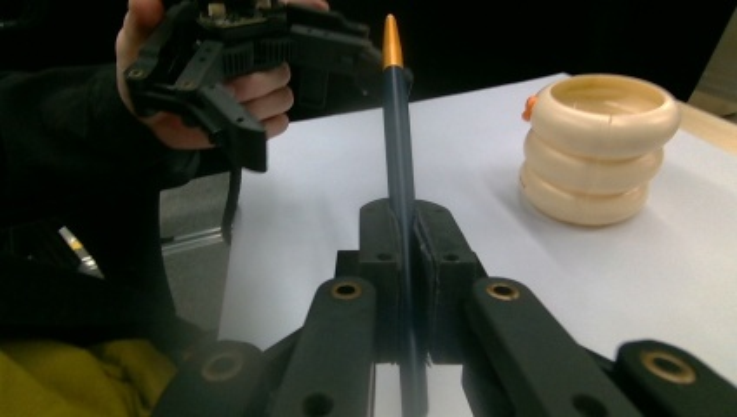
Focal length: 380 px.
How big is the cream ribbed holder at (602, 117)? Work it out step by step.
Actual span ~ 12.9 cm
Edge pixels: (594, 225), (604, 73)
Apparent span = sqrt((604 - 594)**2 + (225 - 73)**2) = 152 px
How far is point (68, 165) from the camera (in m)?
0.297
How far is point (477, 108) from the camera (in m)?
0.523
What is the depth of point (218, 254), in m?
1.429
